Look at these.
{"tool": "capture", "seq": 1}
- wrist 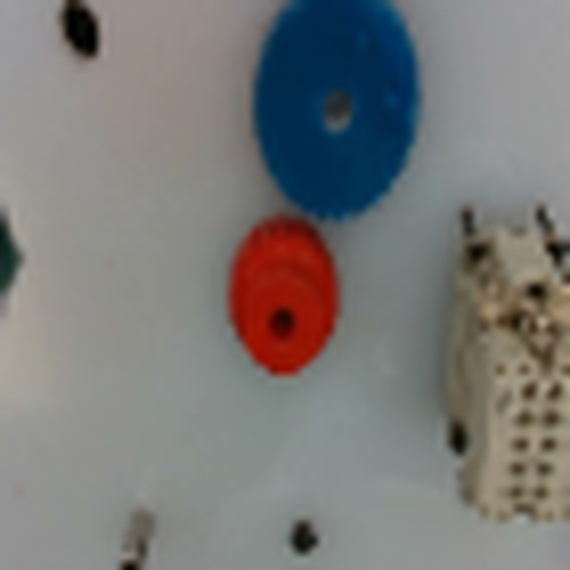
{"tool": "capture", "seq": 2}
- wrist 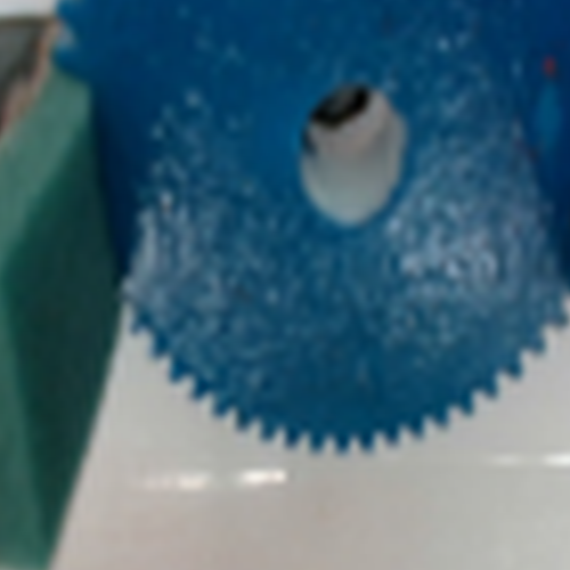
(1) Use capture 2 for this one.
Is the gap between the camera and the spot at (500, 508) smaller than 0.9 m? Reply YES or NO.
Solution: YES.
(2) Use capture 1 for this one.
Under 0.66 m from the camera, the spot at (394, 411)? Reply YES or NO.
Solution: YES.
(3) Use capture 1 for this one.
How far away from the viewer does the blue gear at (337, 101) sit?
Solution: That's 0.253 m.
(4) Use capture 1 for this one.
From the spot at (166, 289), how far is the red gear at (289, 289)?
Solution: Just about 0.072 m.
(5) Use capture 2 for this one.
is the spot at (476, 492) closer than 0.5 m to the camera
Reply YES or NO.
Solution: YES.
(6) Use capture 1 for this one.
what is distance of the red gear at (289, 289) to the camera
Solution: I'd say 0.263 m.
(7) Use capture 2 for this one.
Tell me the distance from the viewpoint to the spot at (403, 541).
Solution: 0.350 m or so.
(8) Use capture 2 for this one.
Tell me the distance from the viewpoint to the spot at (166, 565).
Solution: Its depth is about 0.357 m.
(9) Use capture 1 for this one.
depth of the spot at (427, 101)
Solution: The spot at (427, 101) sits about 0.266 m away.
